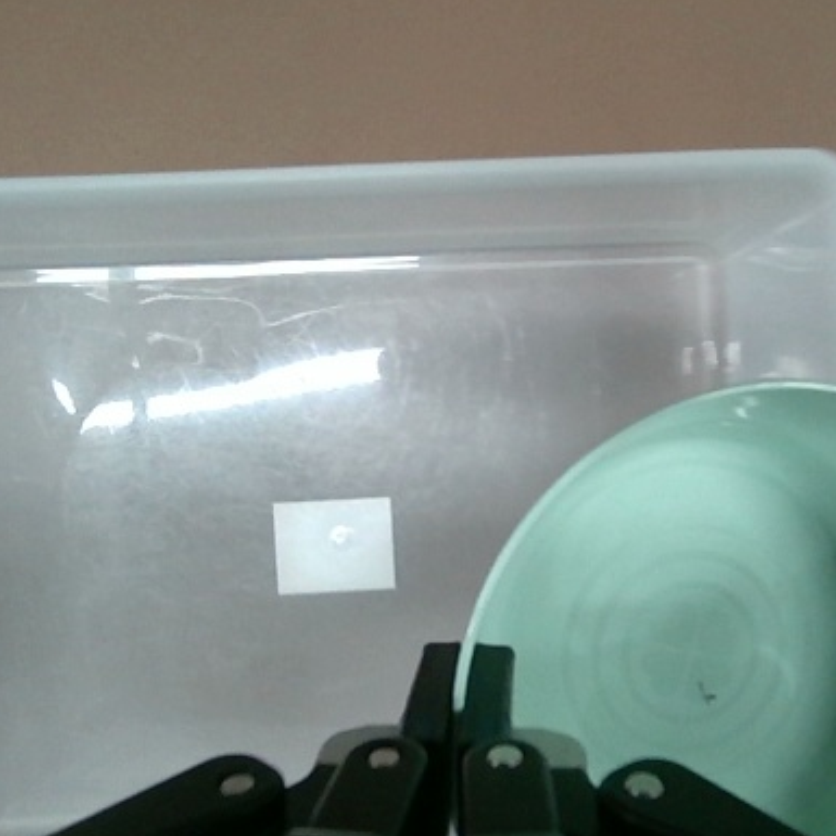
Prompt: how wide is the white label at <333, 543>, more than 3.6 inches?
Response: no

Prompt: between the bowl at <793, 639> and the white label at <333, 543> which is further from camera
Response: the white label

